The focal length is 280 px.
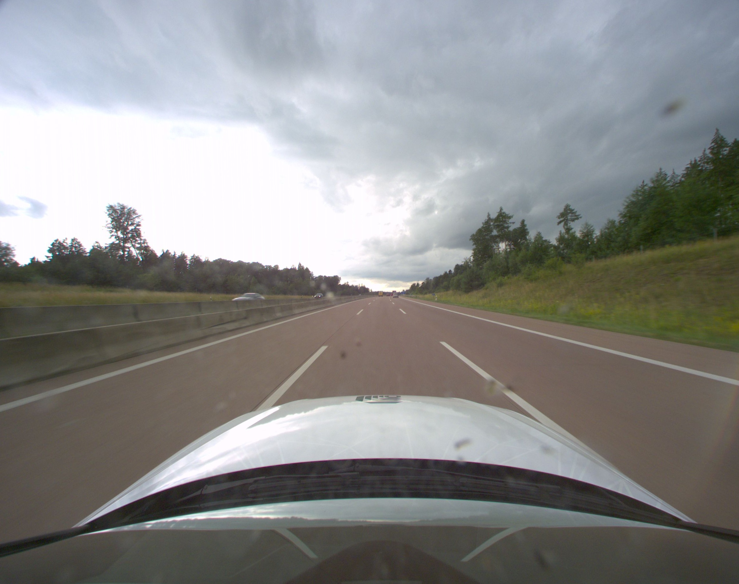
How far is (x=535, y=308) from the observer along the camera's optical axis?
20183 mm

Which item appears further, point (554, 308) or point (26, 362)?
point (554, 308)

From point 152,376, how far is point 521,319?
15.2 m

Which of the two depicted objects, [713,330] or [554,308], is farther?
[554,308]

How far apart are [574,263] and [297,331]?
26492mm

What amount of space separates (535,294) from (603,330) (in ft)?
52.7

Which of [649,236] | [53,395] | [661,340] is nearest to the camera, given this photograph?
[53,395]

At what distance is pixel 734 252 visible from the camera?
45.6 feet

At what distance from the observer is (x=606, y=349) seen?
23.1 ft

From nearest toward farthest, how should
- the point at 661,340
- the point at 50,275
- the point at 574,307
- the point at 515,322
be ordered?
the point at 661,340 < the point at 515,322 < the point at 574,307 < the point at 50,275

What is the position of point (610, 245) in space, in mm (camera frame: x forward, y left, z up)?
(31980, -27310, 5111)

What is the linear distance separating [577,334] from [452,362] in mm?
6462

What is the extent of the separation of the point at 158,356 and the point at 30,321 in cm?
320

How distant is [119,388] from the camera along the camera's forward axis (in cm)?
461

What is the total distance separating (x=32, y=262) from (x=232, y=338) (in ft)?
209

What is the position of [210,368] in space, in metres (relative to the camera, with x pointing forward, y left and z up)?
(5.75, 3.41, -1.60)

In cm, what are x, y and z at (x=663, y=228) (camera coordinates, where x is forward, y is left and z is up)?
(2549, -2660, 561)

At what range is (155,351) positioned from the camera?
7.53m

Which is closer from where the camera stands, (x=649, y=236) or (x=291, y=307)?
(x=291, y=307)

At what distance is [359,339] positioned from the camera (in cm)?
906

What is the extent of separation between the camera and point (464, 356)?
21.2 ft

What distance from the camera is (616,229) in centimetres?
3116

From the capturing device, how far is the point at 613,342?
794cm
